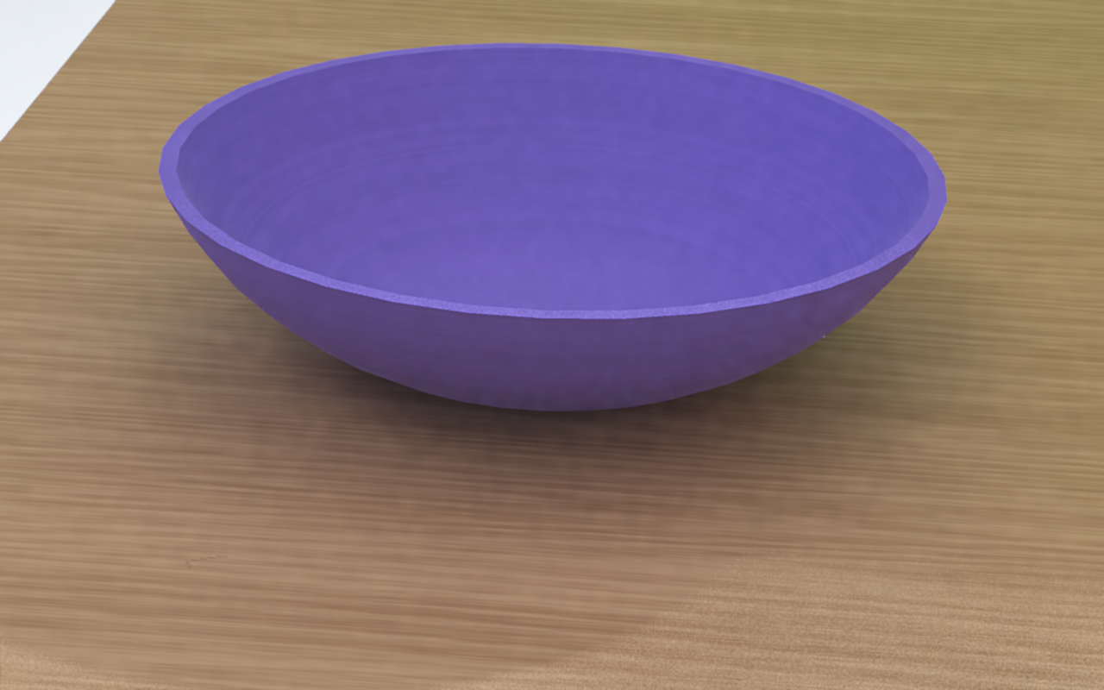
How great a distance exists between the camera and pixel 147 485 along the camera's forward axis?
0.408 m

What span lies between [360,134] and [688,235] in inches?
2.59

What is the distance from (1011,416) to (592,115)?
114 mm

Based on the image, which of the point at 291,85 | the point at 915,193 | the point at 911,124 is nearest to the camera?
the point at 915,193

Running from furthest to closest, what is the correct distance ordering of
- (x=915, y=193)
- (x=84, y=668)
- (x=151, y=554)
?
1. (x=915, y=193)
2. (x=151, y=554)
3. (x=84, y=668)

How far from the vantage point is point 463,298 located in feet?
1.542

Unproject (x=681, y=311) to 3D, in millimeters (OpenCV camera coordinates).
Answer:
(20, -5, 395)

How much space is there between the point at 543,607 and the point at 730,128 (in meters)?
0.152

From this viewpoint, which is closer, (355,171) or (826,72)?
(355,171)

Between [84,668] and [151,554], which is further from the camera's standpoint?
[151,554]

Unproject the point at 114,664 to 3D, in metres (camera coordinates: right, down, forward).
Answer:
(-0.061, 0.044, 0.359)

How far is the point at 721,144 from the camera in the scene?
1.646 ft

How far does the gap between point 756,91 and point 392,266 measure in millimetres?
79

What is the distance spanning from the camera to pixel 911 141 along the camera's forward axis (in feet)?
1.541

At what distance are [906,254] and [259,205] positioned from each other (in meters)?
0.122

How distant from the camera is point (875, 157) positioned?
1.560 feet

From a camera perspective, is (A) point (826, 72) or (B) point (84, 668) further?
(A) point (826, 72)

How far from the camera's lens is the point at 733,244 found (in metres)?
0.488

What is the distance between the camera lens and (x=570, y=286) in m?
0.477

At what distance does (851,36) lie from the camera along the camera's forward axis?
63.7 centimetres

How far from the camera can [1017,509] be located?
16.17 inches

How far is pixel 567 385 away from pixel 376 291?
1.35 inches

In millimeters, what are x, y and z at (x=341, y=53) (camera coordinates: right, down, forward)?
(-50, -69, 612)
